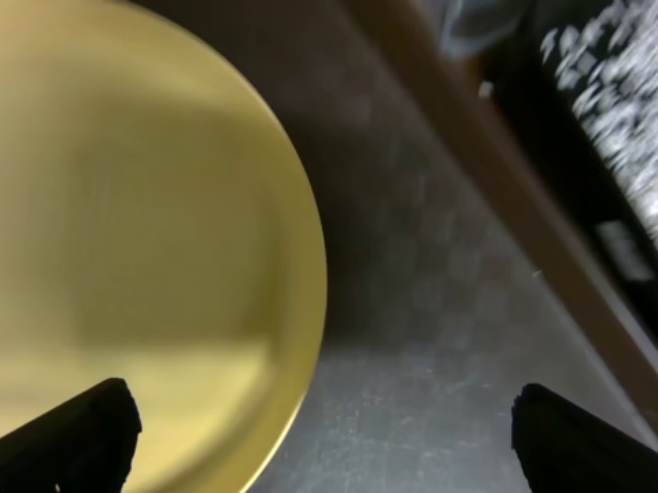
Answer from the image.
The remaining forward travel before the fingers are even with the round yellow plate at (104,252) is 7 cm.
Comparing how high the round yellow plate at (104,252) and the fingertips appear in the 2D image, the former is higher.
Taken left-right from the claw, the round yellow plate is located 8 cm to the left.
